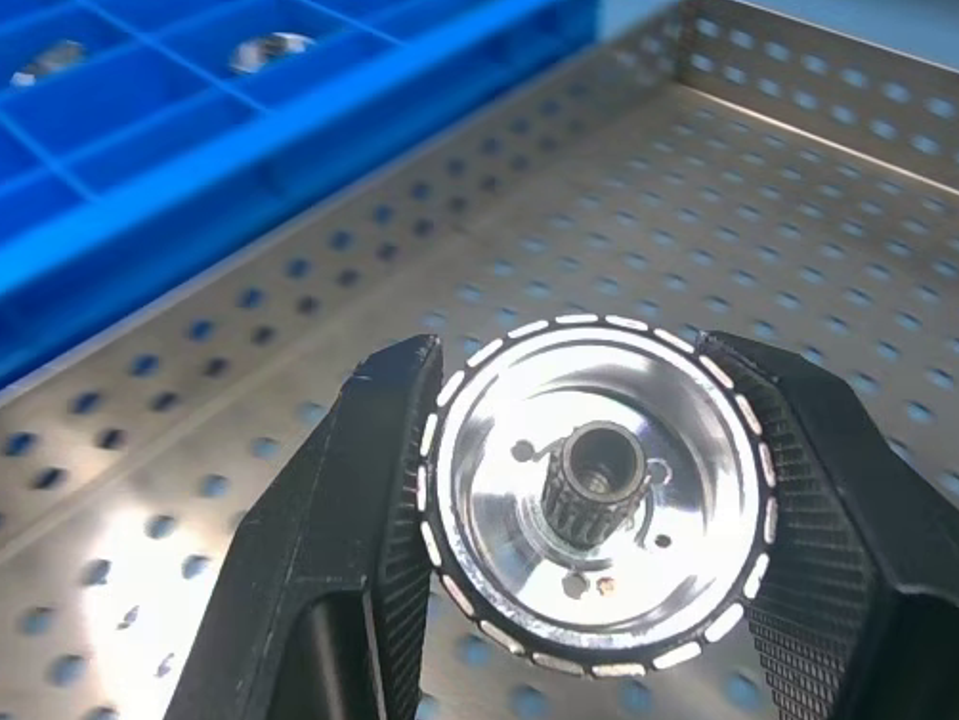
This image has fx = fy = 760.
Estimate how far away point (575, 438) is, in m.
0.08
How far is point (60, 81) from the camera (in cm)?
26.8
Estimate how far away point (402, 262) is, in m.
0.25
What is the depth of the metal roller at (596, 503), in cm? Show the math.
True size ≈ 3.8 cm
Endpoints: (596, 316), (596, 675)
Size in the image = 675 - 316 = 359 px
Depth = focal length · true size / size in the image = 760 · 3.8 / 359 = 8.0 cm
